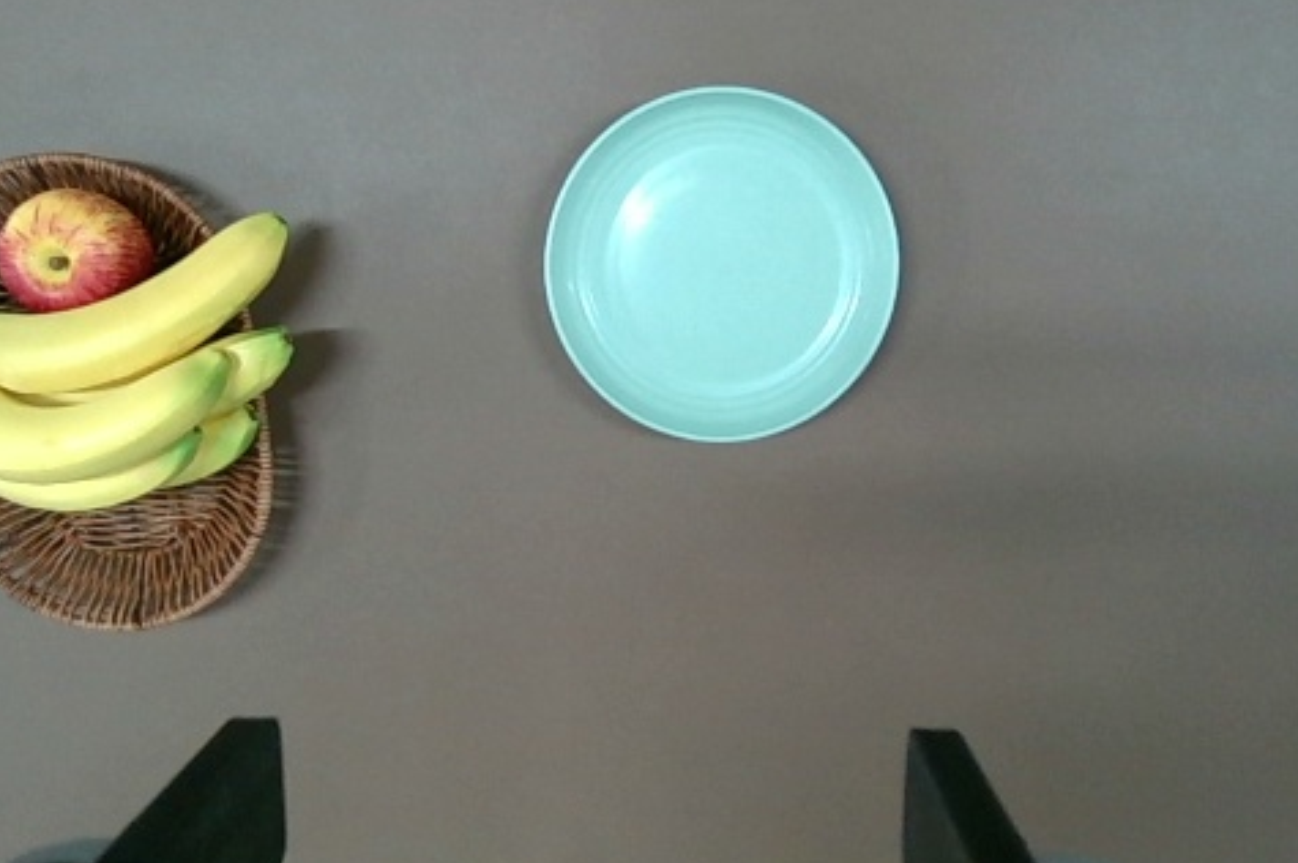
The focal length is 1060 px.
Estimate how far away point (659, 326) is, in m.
0.619
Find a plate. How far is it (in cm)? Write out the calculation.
Location: (722, 269)
Edges: (721, 88), (721, 441)
Size in the image = 441 − 88 = 353 px
Actual size ≈ 19.9 cm
Distance = focal length × actual size / size in the image = 1060 × 19.9 / 353 = 59.8 cm
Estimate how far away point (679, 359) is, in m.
0.621
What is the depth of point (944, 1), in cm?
59.5
